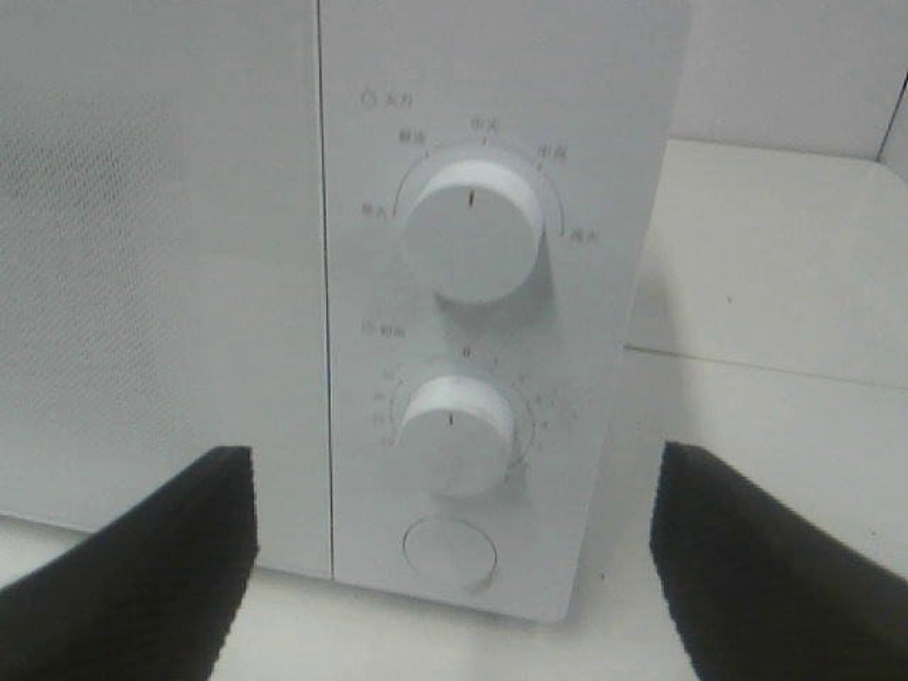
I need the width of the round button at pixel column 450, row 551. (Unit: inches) 1.4 inches
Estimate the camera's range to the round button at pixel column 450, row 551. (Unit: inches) I'd estimate 10.6 inches.
